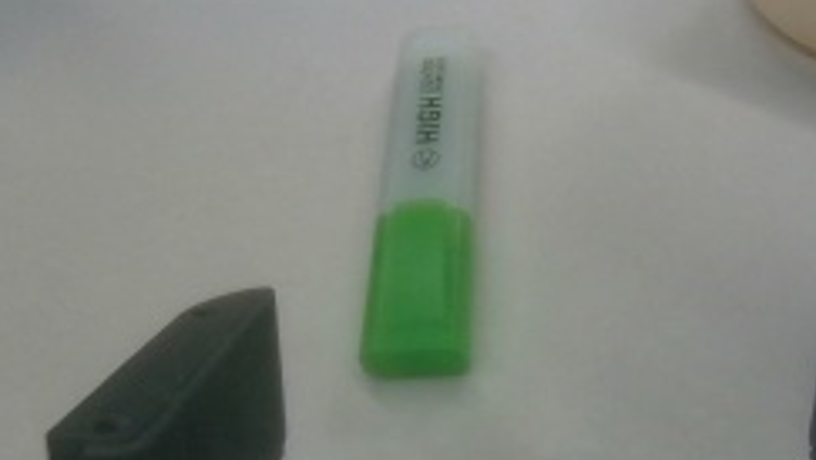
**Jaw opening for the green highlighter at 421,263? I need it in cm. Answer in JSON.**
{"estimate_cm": 2.3}

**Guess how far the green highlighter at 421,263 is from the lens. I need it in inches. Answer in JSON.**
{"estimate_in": 6.8}

